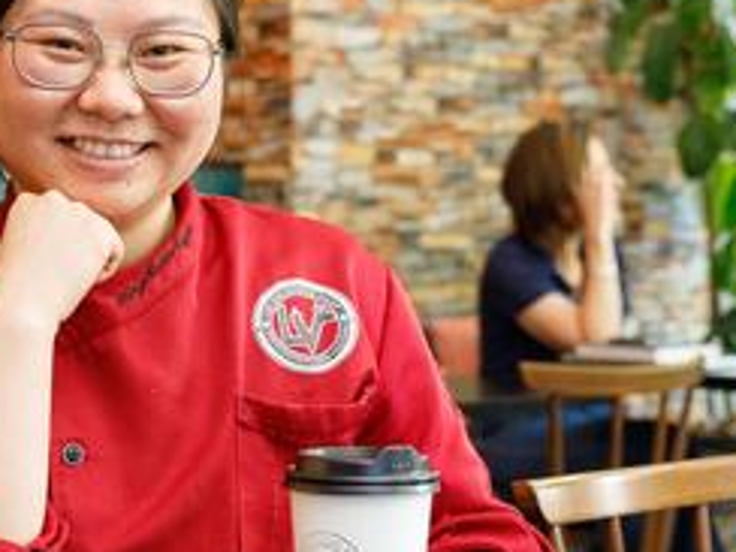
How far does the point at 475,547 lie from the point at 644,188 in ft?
17.2

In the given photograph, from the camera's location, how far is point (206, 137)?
5.04 feet

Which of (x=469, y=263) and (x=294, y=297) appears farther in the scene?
(x=469, y=263)

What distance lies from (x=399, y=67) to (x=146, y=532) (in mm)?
4593

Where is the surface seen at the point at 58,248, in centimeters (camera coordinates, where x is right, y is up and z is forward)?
(-21, 2, 142)

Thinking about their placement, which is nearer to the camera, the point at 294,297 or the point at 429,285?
the point at 294,297

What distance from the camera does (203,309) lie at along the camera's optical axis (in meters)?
1.58

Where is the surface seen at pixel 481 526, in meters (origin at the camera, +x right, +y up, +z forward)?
(0.08, -0.19, 1.56)

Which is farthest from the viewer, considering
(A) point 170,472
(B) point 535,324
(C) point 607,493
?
(B) point 535,324

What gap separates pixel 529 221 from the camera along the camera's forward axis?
5.39 meters

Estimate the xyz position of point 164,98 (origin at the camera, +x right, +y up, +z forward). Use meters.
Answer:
(-0.15, 0.13, 1.49)

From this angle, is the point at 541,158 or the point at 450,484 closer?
the point at 450,484

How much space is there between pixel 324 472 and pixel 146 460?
34 cm

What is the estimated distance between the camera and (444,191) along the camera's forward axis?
6.11 m

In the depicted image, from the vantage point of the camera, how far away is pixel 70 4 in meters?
1.46

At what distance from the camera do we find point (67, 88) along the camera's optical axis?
1.47 m

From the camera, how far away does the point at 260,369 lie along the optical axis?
1.57 metres

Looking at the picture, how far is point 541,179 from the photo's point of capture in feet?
17.4

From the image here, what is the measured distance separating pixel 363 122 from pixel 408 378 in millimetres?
4301

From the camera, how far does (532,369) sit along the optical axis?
14.8 ft

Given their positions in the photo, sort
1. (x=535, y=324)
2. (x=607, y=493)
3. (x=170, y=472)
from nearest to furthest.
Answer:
(x=170, y=472) < (x=607, y=493) < (x=535, y=324)

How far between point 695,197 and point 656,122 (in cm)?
30

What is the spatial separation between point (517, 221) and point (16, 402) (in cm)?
413
